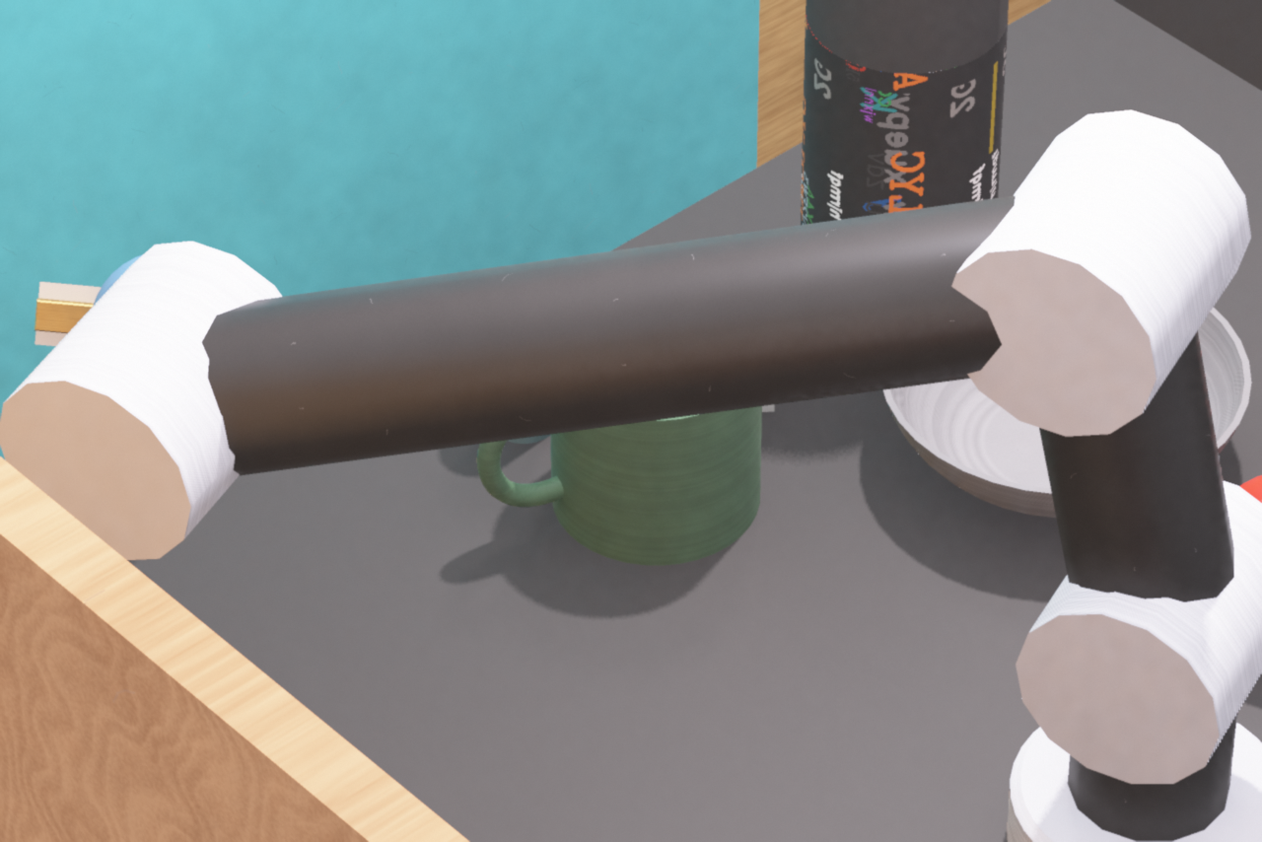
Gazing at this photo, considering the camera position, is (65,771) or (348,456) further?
(348,456)

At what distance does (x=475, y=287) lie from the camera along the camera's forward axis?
1.890 m

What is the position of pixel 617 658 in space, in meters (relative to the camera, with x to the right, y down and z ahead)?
(-0.006, 0.099, 2.137)

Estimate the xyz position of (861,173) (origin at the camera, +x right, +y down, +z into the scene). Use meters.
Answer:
(0.100, -0.108, 2.226)

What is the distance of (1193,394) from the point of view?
6.204 ft

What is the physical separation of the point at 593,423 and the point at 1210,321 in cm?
43.6

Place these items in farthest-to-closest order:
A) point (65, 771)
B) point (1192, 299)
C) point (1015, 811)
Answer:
point (1015, 811), point (1192, 299), point (65, 771)

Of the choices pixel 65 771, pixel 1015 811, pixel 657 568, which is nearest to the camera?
pixel 65 771

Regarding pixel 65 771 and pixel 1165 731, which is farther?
pixel 1165 731

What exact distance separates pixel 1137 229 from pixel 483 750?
0.408 m

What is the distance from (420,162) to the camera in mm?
2608

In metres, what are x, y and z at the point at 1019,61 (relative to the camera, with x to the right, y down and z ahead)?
(0.186, -0.172, 2.448)

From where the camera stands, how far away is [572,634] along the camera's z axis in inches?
84.57

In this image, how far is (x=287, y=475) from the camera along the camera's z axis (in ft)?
7.298

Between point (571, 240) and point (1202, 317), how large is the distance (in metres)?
0.887

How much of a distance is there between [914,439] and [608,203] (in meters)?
0.590

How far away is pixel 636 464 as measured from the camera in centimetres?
214.3

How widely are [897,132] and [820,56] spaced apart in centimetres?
4.7

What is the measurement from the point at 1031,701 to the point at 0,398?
698 millimetres

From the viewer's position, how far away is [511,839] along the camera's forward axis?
2058mm

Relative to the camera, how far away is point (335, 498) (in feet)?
7.261

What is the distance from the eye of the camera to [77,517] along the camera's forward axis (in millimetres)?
1916

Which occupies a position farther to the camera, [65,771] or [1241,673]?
[1241,673]
